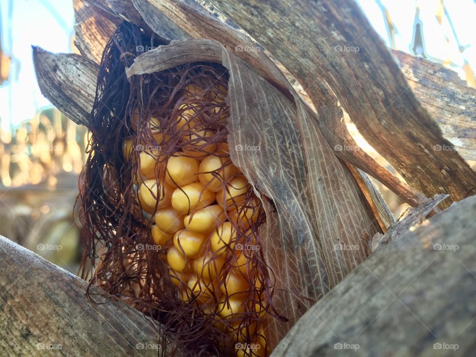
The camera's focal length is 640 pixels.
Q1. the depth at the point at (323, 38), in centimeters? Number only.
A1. 14.2

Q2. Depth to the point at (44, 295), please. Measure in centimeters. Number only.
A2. 16.0

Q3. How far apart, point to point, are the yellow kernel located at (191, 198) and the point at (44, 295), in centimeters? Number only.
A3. 4.4

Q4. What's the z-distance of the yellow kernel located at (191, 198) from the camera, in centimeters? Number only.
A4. 15.6

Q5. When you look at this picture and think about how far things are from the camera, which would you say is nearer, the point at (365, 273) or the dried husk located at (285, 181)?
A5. point at (365, 273)

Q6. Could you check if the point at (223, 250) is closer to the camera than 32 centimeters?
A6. yes

